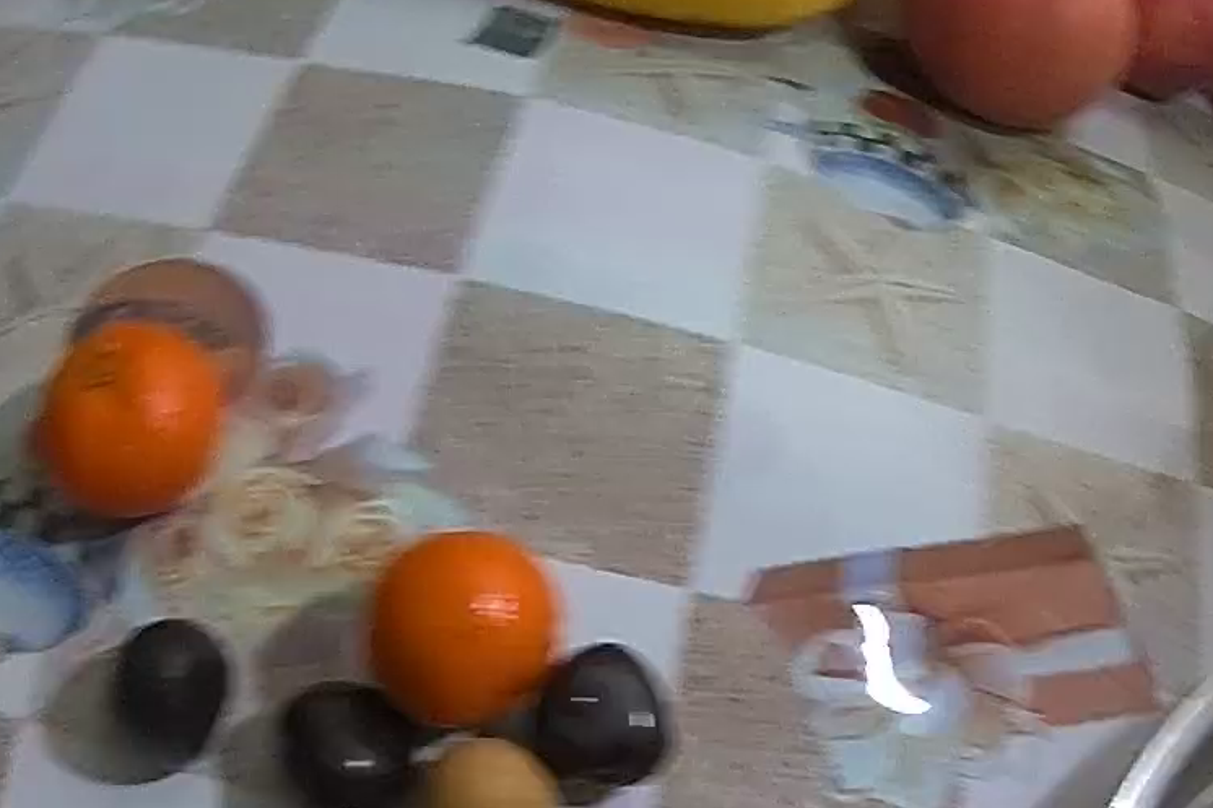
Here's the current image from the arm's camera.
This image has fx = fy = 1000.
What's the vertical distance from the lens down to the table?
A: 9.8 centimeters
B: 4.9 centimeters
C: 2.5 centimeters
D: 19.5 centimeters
D
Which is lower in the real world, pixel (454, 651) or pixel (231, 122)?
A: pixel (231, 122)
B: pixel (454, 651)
A
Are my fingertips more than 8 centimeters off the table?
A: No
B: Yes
A
